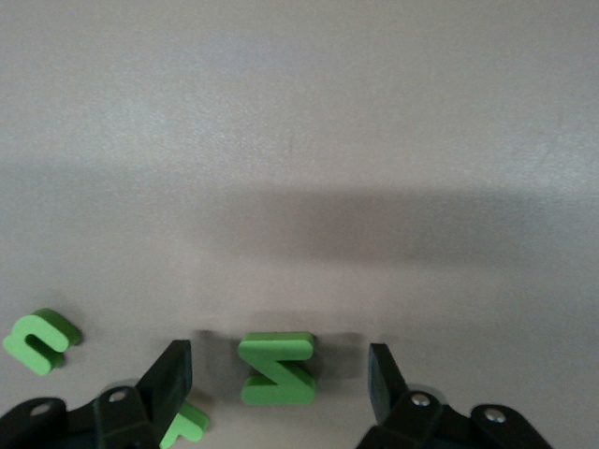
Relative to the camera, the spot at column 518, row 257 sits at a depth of 6 inches.
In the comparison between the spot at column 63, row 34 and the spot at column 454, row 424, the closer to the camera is the spot at column 454, row 424.
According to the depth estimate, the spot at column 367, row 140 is 6 inches from the camera.
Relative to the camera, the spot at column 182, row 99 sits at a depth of 6 inches.
